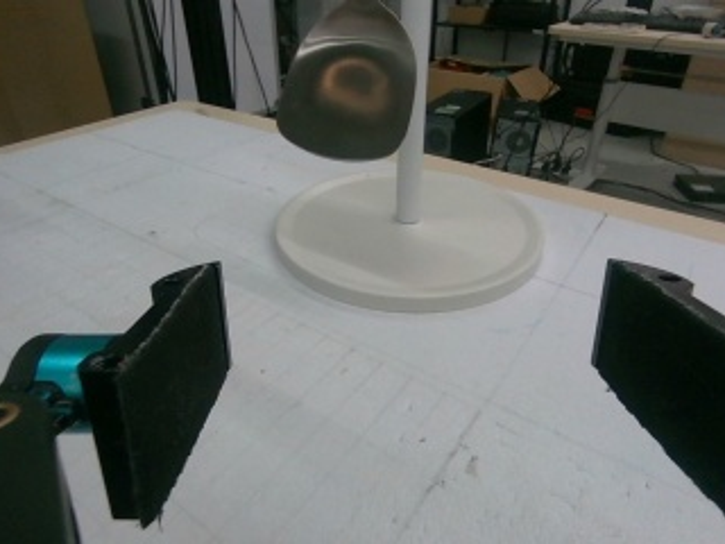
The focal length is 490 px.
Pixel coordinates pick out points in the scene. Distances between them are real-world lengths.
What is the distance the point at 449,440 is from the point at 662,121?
1.943 meters

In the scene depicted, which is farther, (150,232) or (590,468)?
(150,232)

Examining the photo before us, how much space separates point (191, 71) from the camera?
1569 millimetres

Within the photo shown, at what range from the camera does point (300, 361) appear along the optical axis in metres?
0.275

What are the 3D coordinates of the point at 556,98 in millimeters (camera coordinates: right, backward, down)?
(1117, -2832, -1000)

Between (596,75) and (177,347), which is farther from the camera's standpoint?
(596,75)

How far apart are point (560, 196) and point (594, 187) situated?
5.853ft

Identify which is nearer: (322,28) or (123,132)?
(322,28)

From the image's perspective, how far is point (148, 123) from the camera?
2.141 feet

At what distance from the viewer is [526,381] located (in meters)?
0.262

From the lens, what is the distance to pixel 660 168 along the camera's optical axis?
2.220 m

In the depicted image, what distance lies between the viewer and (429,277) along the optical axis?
0.324 meters

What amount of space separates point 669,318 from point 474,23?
333.0 centimetres

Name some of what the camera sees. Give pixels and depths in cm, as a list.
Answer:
- ladle bowl (347, 78): 24.5 cm

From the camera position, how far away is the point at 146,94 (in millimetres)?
2147

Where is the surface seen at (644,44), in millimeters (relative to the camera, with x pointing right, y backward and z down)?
(759, -1317, -613)

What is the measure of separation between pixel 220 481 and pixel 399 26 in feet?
0.780

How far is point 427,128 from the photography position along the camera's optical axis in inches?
69.52
